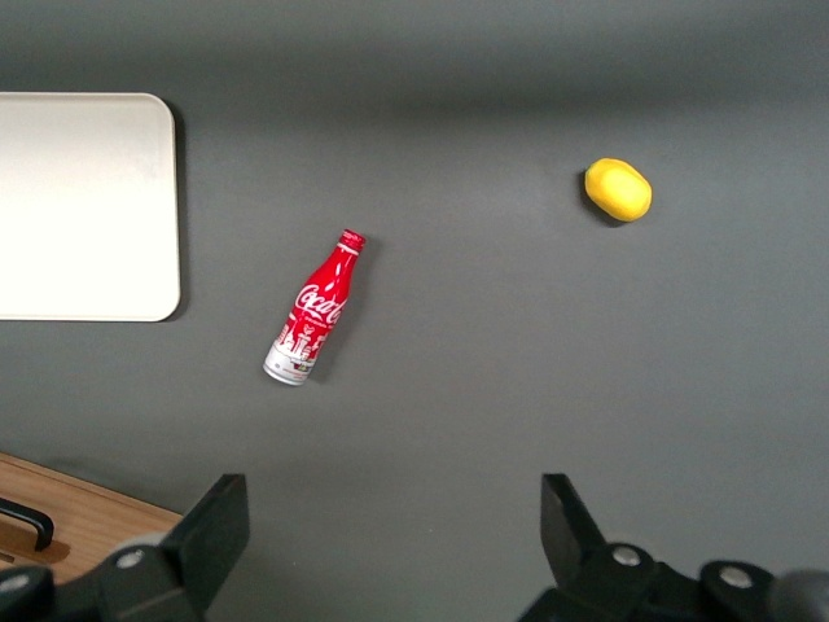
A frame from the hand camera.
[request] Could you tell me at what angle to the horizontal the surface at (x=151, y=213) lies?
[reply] ~0 deg
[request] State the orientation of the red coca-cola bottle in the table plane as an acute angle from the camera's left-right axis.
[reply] ~62 deg
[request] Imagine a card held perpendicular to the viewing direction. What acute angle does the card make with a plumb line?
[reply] ~84 deg
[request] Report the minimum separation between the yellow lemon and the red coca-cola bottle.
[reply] ~0.257 m
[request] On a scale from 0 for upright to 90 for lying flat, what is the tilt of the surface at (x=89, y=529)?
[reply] ~6 deg
